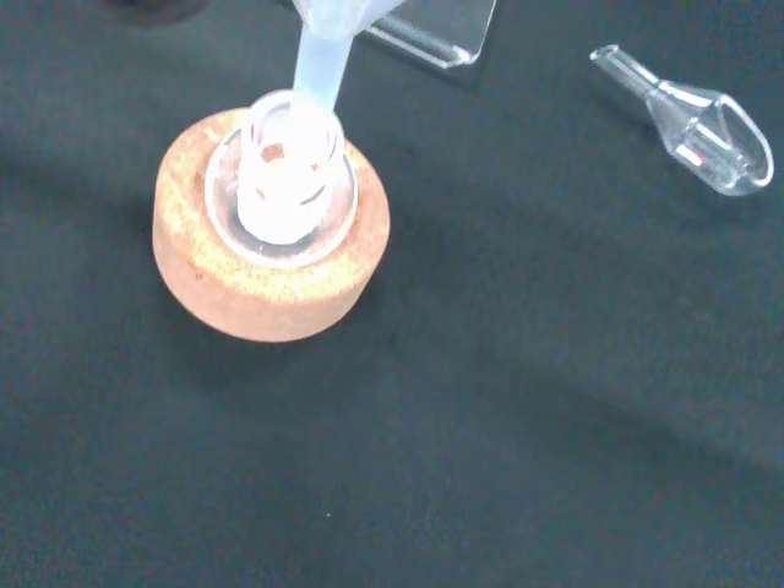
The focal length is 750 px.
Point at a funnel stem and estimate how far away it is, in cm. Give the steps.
Position in the image: (610, 58)
Endpoints: (599, 49), (652, 91)
Apparent size = √((652 - 599)² + (91 - 49)²) = 68 px
True size ≈ 3.4 cm
Depth = focal length · true size / apparent size = 750 · 3.4 / 68 = 37.5 cm
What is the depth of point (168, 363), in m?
0.243
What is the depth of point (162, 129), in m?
0.283
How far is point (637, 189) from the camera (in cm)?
35.6
